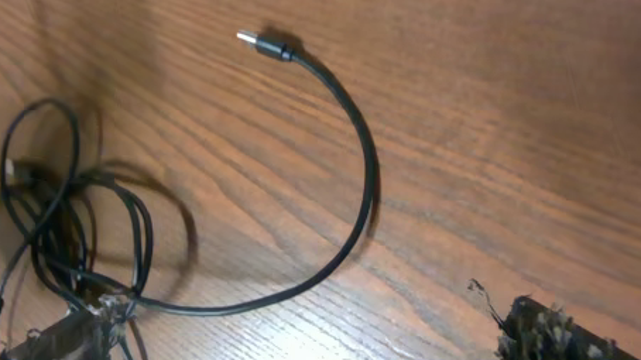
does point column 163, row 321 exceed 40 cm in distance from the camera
No

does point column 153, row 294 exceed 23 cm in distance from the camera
Yes

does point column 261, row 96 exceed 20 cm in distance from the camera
Yes

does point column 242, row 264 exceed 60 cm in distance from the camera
No

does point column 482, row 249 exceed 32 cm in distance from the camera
No

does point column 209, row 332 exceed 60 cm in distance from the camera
No

